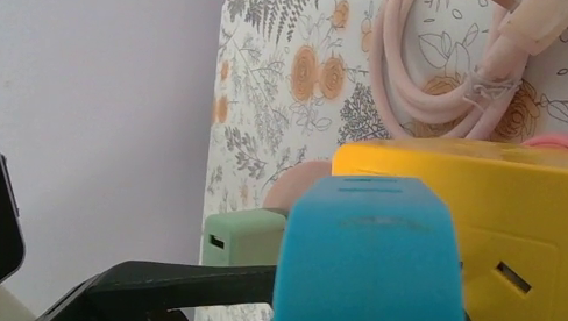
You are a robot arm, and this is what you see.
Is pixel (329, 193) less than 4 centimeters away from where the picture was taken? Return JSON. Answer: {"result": false}
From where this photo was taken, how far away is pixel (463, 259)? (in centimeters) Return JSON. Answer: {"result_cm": 10.1}
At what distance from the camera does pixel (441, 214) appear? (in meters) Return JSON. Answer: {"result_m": 0.068}
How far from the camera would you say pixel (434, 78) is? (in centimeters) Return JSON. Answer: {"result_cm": 23.5}
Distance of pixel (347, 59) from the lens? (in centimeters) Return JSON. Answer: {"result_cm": 30.7}
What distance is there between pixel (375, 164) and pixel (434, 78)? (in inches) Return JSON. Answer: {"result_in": 5.4}
